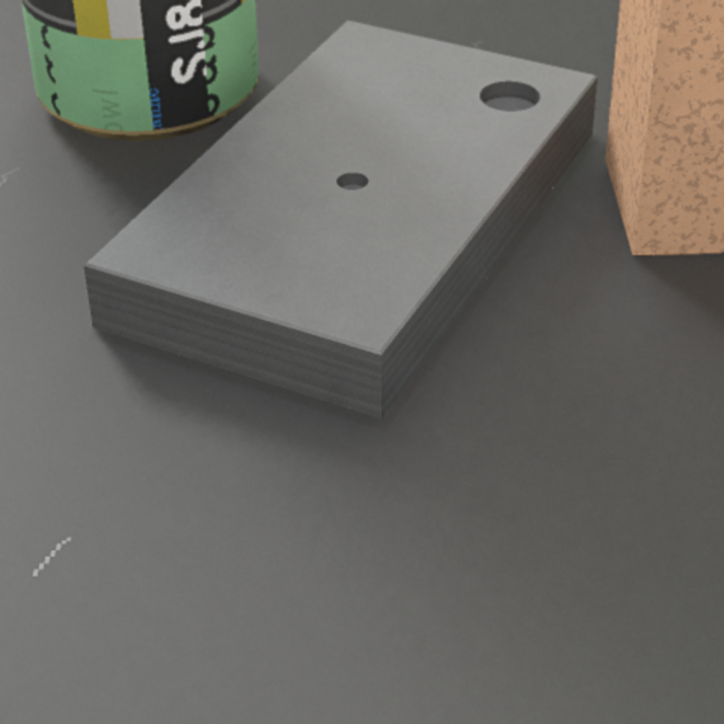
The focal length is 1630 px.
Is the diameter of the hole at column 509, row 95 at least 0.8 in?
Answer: nope
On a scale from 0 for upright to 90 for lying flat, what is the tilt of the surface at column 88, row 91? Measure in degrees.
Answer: 0
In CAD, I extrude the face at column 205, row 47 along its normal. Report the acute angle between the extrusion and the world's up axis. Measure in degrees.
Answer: 90
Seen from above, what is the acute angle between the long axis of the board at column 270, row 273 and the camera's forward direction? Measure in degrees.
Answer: 27
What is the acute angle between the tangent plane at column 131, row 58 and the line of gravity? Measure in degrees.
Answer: 0
